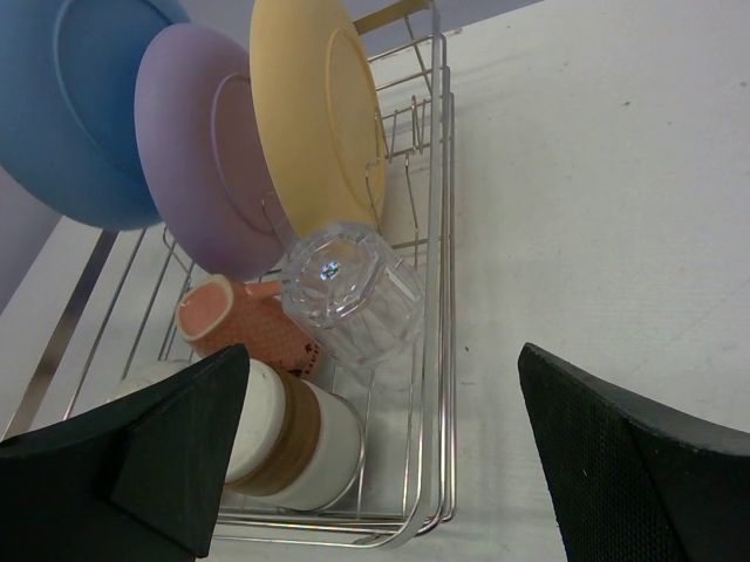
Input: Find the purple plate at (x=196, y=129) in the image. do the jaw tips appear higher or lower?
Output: lower
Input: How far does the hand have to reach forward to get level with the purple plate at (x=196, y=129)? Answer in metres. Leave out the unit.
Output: 0.181
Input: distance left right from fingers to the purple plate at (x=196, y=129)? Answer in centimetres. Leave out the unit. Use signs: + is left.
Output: +11.8
